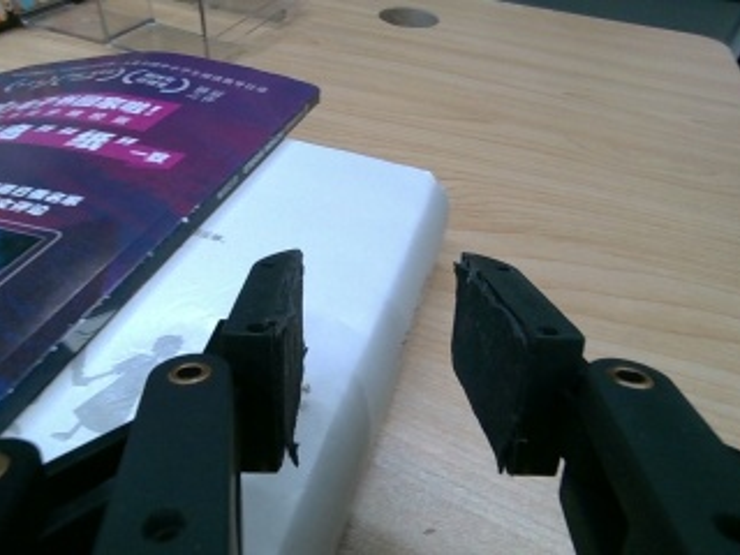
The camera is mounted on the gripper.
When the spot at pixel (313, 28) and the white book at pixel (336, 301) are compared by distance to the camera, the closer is the white book at pixel (336, 301).
